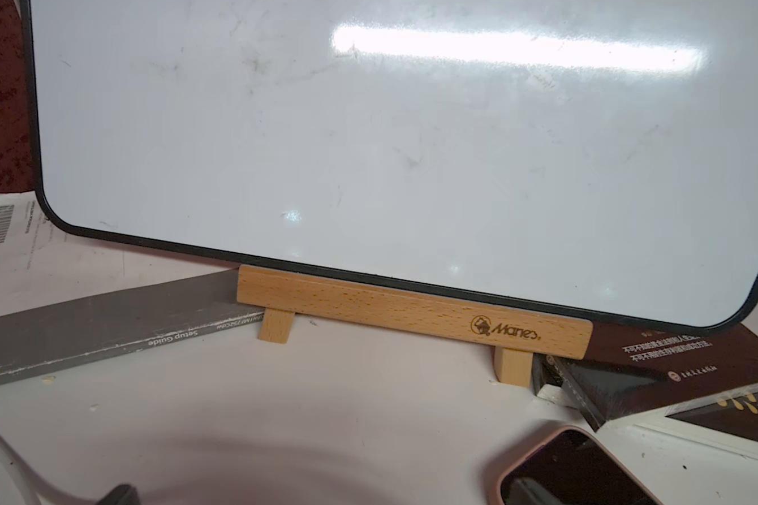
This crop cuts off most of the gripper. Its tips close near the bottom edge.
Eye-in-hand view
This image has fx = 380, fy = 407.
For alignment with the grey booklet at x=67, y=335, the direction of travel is left.
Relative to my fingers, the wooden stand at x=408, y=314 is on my right.
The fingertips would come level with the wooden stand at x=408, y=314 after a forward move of 115 mm.
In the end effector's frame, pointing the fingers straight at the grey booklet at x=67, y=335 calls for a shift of 155 mm left and 42 mm down.
